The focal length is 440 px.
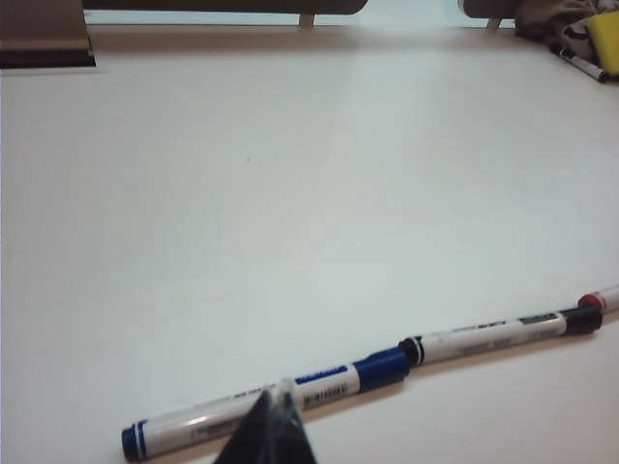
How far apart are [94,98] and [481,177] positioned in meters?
0.389

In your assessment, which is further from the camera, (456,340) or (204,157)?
(204,157)

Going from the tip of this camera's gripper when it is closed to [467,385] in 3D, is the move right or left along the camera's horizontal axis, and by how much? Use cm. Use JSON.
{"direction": "right", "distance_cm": 9.3}

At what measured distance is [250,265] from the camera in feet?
0.969

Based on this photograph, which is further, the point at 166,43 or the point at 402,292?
the point at 166,43

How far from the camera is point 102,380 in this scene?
0.221 m

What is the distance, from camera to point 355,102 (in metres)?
0.518

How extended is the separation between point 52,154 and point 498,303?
36.1cm

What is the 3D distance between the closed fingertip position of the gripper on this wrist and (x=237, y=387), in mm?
143

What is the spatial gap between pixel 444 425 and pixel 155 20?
0.638 meters

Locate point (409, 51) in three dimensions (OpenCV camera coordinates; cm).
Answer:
(14.3, -28.3, 68.7)

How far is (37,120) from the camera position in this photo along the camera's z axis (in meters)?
0.393

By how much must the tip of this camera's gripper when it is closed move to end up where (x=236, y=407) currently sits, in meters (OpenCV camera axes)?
(-0.029, 0.044, 0.113)

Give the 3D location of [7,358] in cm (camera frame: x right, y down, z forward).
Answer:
(-15.8, 6.3, 22.3)

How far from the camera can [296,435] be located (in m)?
0.083

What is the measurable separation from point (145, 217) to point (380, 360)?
19.4 cm

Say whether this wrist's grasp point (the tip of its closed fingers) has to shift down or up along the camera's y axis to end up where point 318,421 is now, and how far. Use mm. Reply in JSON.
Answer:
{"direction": "down", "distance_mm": 56}

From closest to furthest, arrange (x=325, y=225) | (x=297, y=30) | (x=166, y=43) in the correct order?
(x=325, y=225) → (x=166, y=43) → (x=297, y=30)

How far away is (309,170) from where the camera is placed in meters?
0.394

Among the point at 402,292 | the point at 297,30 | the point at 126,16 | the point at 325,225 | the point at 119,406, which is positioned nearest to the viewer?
the point at 119,406

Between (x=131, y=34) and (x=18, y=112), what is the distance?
0.773 ft

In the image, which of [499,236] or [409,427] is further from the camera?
[499,236]

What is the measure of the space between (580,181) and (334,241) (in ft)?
0.954

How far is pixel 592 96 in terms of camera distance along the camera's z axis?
65.5 cm

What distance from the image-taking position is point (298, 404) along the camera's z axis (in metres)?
0.216

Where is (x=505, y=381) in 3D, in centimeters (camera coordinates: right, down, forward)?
(10.8, 8.5, 25.4)

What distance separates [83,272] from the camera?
27.1 cm
